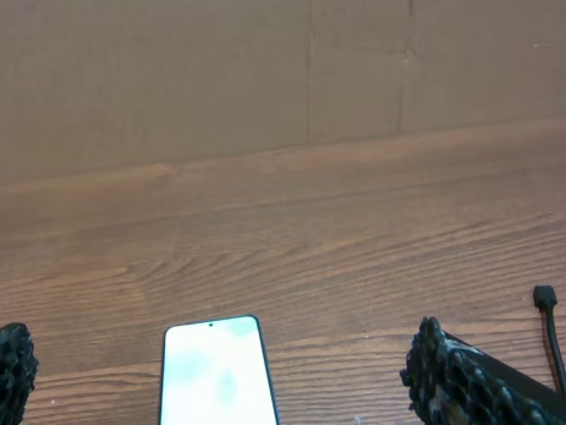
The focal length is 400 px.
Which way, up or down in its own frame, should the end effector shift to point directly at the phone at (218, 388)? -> Down.
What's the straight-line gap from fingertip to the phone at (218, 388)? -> 19.7 cm.
